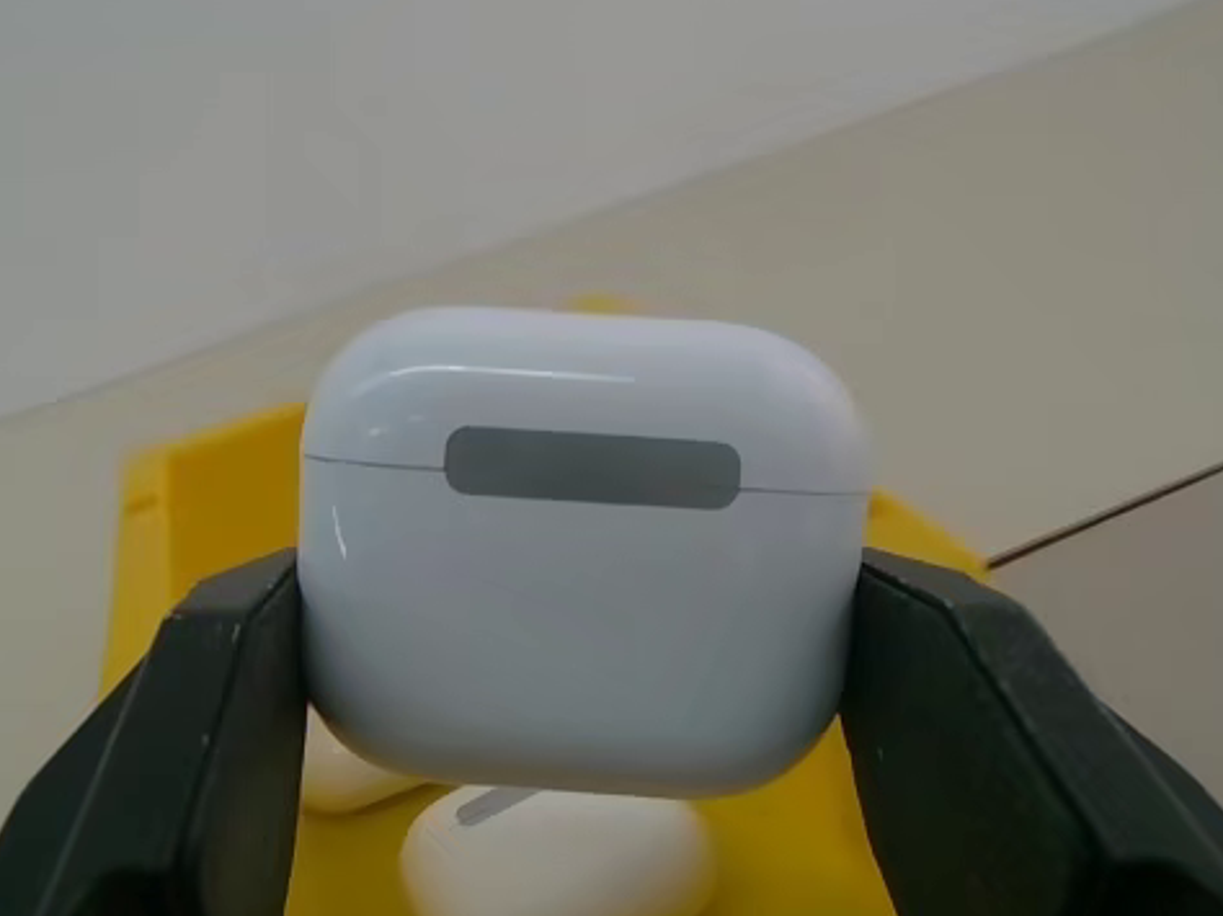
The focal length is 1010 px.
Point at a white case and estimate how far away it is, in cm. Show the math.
Pixel: (579, 540)
Opposite edges: (304, 533), (857, 571)
Apparent size = √((857 − 304)² + (571 − 533)²) = 554 px
Actual size ≈ 4.8 cm
Depth = focal length × actual size ÷ apparent size = 1010 × 4.8 ÷ 554 = 8.8 cm
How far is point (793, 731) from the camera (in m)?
0.087
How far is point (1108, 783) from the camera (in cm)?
6.1
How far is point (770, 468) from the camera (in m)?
0.083
